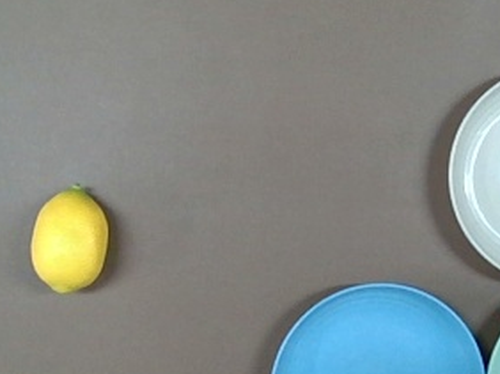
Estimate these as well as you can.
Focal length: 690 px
direct distance the lemon near [70, 234]–the blue plate near [380, 367] (cm): 30.4
the lemon physical width (cm): 6.0
est. length of the lemon (cm): 8.6
depth at the blue plate near [380, 367] (cm): 64.0
